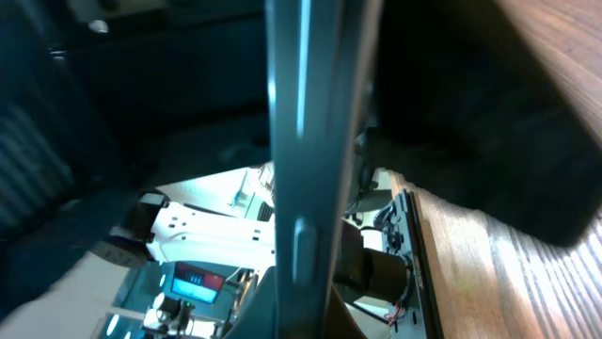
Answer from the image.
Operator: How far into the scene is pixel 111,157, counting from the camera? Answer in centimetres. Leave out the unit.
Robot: 10.0
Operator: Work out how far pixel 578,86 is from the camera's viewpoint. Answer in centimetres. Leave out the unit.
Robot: 28.4
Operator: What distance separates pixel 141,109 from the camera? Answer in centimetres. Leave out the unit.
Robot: 9.8
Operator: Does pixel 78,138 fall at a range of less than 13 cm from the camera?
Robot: Yes.
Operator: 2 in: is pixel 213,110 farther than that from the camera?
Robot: Yes.
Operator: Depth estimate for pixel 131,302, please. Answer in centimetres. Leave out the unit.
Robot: 323.4
